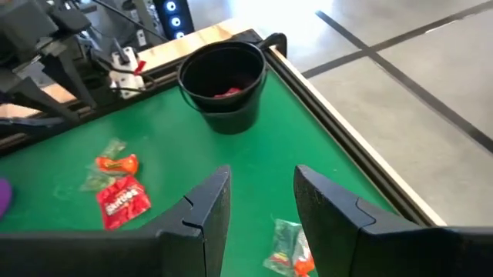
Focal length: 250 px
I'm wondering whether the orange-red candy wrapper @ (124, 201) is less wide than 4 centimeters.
no
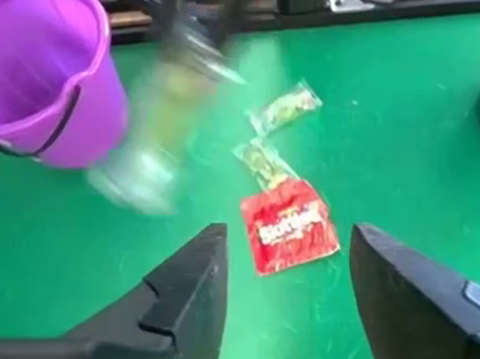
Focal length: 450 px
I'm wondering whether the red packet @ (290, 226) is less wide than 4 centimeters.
no
